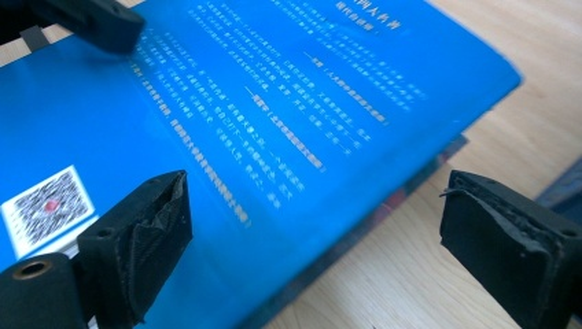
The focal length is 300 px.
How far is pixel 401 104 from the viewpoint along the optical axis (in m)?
0.139

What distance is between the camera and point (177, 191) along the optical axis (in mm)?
86

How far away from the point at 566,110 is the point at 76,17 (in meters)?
0.357

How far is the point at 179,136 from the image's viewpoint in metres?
0.137

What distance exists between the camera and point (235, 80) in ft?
0.494

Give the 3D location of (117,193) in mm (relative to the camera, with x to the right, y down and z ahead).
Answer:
(-65, 11, 111)

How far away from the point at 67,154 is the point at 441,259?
0.223 meters

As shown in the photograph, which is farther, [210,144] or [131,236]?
[210,144]

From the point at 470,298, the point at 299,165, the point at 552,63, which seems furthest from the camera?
the point at 552,63

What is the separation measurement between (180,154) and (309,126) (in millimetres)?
57

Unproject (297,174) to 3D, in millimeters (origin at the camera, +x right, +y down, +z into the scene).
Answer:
(3, 4, 125)

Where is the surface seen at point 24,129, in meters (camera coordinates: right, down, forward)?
(-0.128, -0.017, 0.143)

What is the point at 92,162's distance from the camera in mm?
133

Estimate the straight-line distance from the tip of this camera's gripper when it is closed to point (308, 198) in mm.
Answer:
10

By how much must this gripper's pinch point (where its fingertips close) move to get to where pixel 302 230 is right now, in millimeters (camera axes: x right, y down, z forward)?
(-4, 17, 2)

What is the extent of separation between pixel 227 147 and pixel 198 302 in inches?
2.53

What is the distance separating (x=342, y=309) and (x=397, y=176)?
10.6 cm

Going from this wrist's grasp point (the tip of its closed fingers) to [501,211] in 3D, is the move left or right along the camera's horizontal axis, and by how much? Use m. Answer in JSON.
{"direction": "right", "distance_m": 0.044}

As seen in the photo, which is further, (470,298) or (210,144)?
(470,298)

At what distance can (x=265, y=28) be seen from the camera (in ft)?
0.548

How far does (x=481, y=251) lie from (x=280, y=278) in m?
0.064

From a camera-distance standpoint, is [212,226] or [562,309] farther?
[212,226]

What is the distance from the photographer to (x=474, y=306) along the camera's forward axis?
7.20 inches

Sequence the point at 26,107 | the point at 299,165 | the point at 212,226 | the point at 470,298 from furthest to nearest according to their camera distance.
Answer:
the point at 470,298, the point at 26,107, the point at 299,165, the point at 212,226

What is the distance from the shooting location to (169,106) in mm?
145

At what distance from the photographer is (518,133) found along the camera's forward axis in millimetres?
246

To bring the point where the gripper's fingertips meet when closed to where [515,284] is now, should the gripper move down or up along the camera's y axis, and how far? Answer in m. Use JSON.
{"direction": "down", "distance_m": 0.019}
